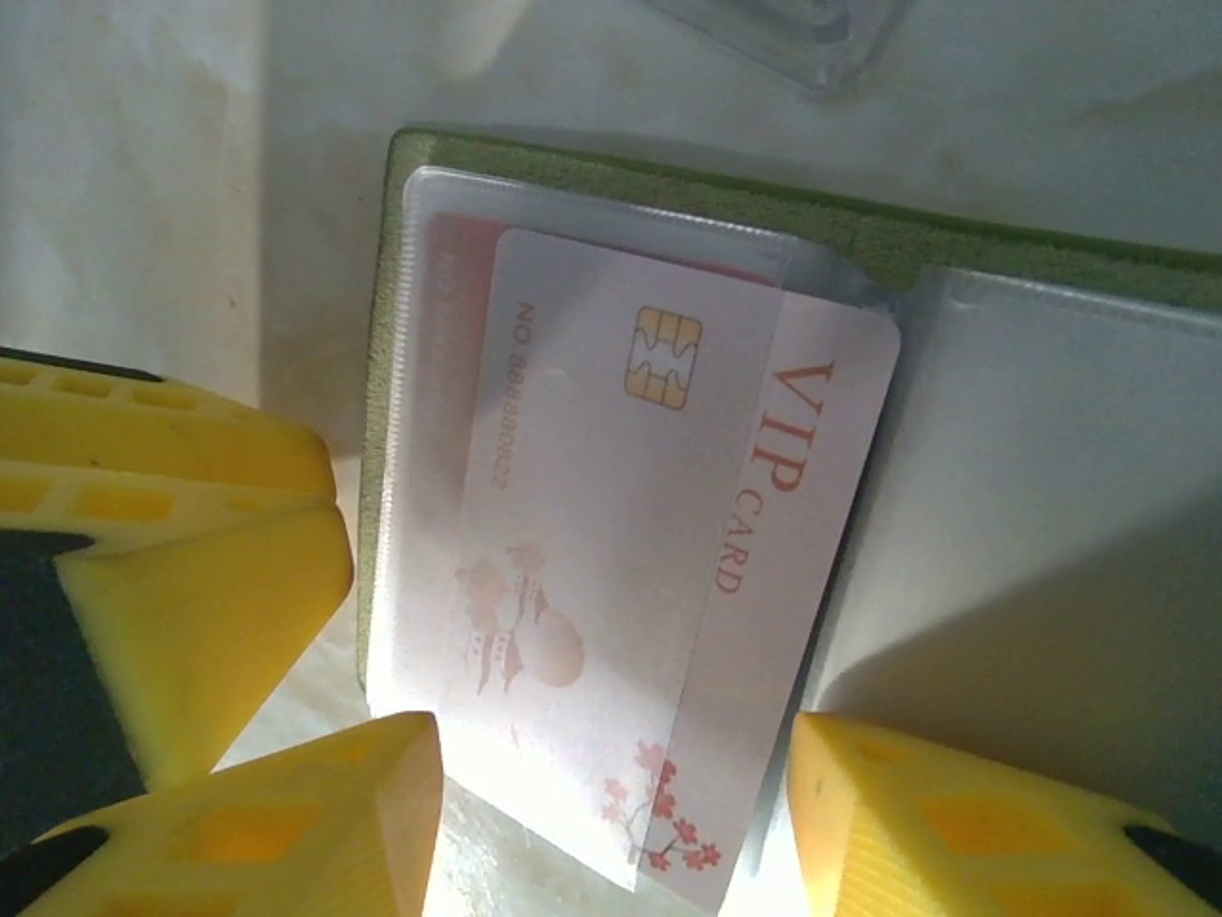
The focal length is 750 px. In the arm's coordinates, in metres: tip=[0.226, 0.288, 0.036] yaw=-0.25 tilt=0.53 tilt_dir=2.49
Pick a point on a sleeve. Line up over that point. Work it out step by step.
Sleeve: at (631, 575)
Spot straight below the gripper: (656, 705)
Gap right in the image ≈ -0.004 m
Gap up in the image ≈ 0.017 m
Image right, in the arm's axes = (cos(yaw), sin(yaw)) = (cos(-0.25), sin(-0.25)) = (0.969, -0.247)
Image up, in the arm's axes = (-sin(yaw), cos(yaw)) = (0.247, 0.969)
Move = gap right * image right + gap up * image up = -0.004 * (0.969, -0.247) + 0.017 * (0.247, 0.969) = (0.000, 0.017) m
Target = tip + move = (0.226, 0.288) + (0.000, 0.017) = (0.226, 0.305) m
Length of the move = sqrt(0.000^2 + 0.017^2) = 0.017 m
Lined up to begin with (within 0.02 m)? 0.017 < 0.02, so yes
